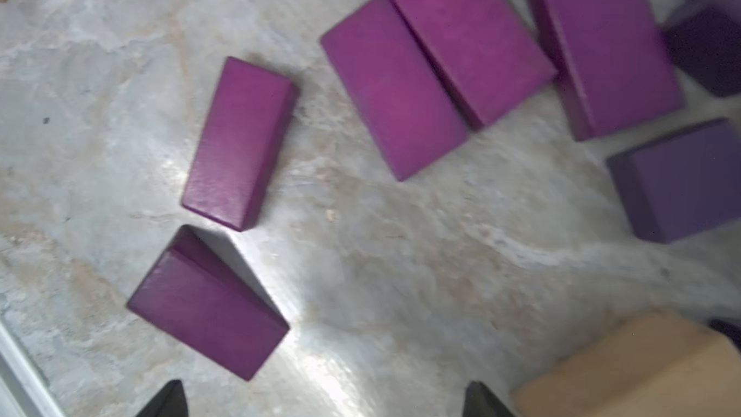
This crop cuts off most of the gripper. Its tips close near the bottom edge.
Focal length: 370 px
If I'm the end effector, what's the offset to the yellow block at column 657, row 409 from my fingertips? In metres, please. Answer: right by 0.103, down by 0.023, forward by 0.015
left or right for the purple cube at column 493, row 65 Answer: right
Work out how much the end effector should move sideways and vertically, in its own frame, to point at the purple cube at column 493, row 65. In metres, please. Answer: right by 0.057, up by 0.066
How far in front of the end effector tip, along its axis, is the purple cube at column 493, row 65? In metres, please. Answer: 0.078
